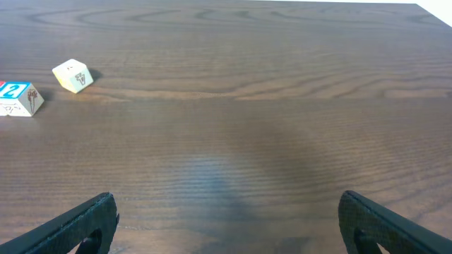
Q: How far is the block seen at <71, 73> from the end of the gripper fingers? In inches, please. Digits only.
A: 11.8
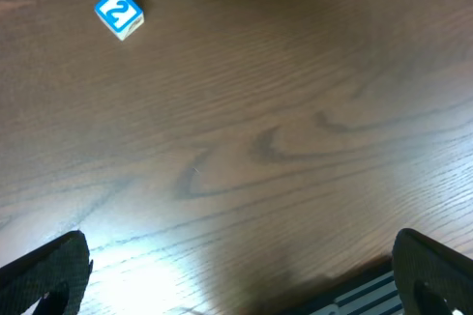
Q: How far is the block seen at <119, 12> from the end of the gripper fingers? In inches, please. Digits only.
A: 9.8
